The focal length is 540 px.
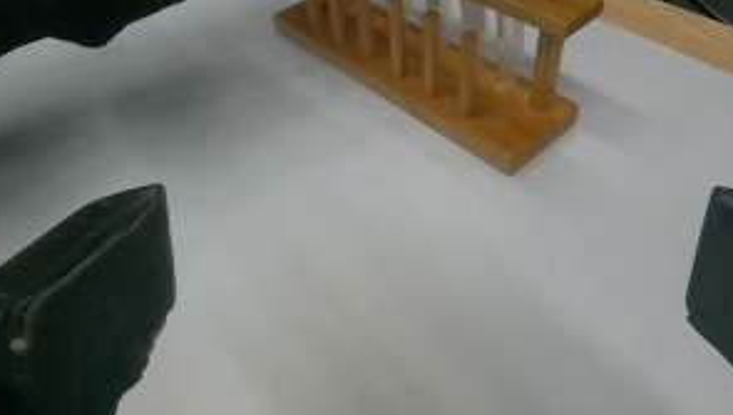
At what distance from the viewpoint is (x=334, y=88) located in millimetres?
383

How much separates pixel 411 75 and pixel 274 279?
0.169m

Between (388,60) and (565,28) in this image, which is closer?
(565,28)

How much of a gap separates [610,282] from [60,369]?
0.253 meters

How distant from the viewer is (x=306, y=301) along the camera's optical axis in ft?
0.885

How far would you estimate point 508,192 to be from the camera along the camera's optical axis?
0.306 metres

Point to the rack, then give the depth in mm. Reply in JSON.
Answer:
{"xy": [433, 65], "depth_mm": 326}

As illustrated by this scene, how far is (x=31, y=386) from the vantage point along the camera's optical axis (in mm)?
59

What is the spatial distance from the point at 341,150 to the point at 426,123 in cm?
5.8

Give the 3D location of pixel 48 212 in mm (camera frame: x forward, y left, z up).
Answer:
(322, 188, -3)

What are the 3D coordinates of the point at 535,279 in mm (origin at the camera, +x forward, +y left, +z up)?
(268, -83, -35)

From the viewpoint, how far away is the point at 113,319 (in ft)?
0.236

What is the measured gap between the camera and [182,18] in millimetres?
469

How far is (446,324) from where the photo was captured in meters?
0.256

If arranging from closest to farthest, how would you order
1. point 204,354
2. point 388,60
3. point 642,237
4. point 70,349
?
point 70,349, point 204,354, point 642,237, point 388,60

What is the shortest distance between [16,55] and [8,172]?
0.156m

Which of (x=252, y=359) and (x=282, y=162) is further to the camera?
(x=282, y=162)

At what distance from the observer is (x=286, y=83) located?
0.392m
